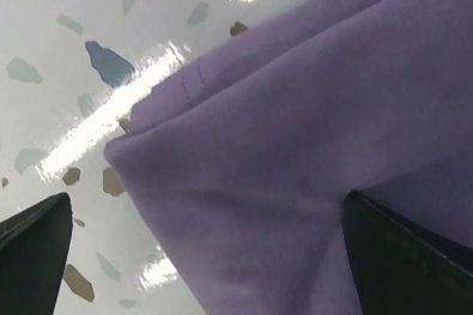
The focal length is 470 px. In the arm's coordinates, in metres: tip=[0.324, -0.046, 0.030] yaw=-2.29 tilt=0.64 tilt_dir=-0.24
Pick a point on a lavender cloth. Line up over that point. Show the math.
Lavender cloth: pixel (423, 85)
Going straight down, the gripper lands at: (215, 195)
Gap right in the image ≈ 0.059 m
Gap up in the image ≈ 0.041 m
Image right, in the arm's axes = (cos(yaw), sin(yaw)) = (cos(-2.29), sin(-2.29)) = (-0.659, -0.752)
Image up, in the arm's axes = (-sin(yaw), cos(yaw)) = (0.752, -0.659)
Move = gap right × image right + gap up × image up = 0.059 × (-0.659, -0.752) + 0.041 × (0.752, -0.659) = (-0.008, -0.071) m
Goal = tip + move = (0.324, -0.046) + (-0.008, -0.071) = (0.316, -0.117) m
Distance to move = √((-0.008)² + (-0.071)²) = 0.071 m
Lined up before moving (within 0.02 m)? 0.071 ≥ 0.02, so no
